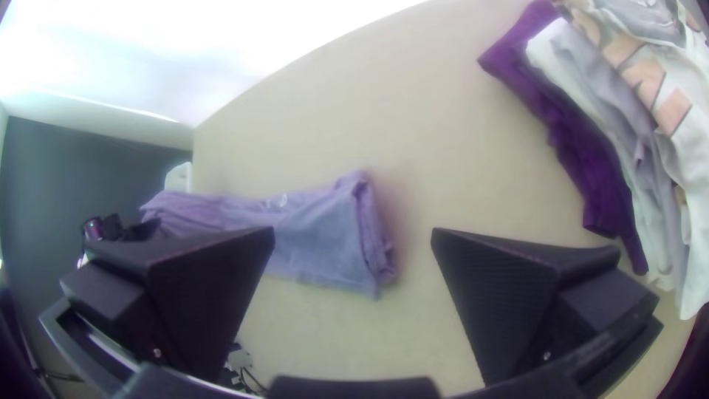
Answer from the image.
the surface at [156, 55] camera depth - 493mm
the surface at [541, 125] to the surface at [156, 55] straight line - 857mm
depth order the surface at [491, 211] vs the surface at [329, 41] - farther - the surface at [329, 41]
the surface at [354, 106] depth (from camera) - 373mm
